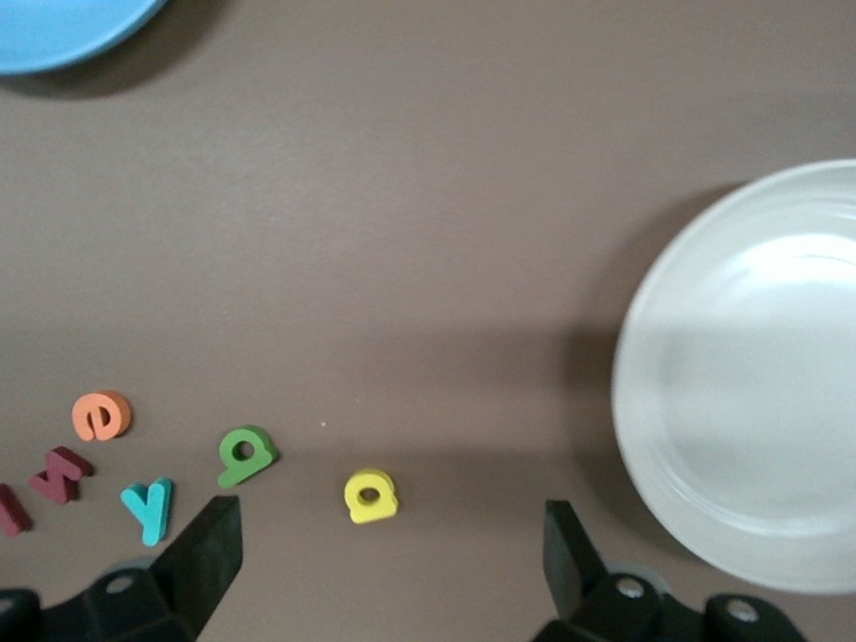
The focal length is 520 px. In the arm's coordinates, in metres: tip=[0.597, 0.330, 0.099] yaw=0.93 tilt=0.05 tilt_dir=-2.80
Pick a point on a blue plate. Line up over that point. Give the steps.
Blue plate: at (46, 34)
Spot straight below the gripper: (416, 421)
Offset right in the picture ≈ -0.166 m
Offset up in the picture ≈ 0.187 m
Picture right, in the arm's axes = (cos(yaw), sin(yaw)) = (cos(0.93), sin(0.93)) = (0.598, 0.802)
Picture up, in the arm's axes = (-sin(yaw), cos(yaw)) = (-0.802, 0.598)
Move = offset right × picture right + offset up × picture up = -0.166 × (0.598, 0.802) + 0.187 × (-0.802, 0.598) = (-0.249, -0.021) m
Target = tip + move = (0.597, 0.330) + (-0.249, -0.021) = (0.348, 0.309) m
Distance to move = √((-0.249)² + (-0.021)²) = 0.250 m
Lined up already (within 0.02 m)? 0.250 ≥ 0.02, so no
